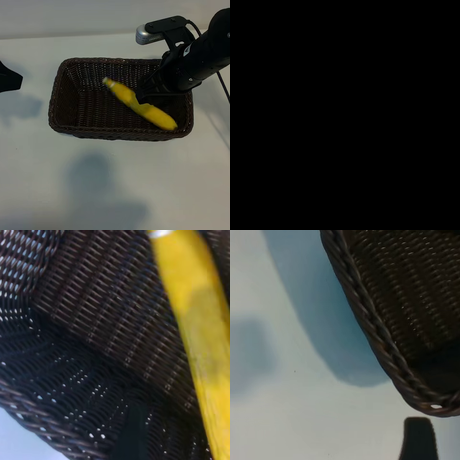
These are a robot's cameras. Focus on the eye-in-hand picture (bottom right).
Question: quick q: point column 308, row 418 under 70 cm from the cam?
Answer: yes

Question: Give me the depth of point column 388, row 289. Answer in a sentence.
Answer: Relative to the camera, point column 388, row 289 sits at a depth of 35.2 cm.

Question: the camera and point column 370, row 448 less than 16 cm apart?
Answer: no

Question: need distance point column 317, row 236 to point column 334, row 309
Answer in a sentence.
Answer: In the real scene, point column 317, row 236 and point column 334, row 309 are separated by 7.7 cm, point to point.

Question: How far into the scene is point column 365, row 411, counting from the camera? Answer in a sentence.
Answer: Looking through the camera, point column 365, row 411 is about 33.6 cm away.

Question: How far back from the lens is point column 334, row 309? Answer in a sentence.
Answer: Looking through the camera, point column 334, row 309 is about 35.0 cm away.

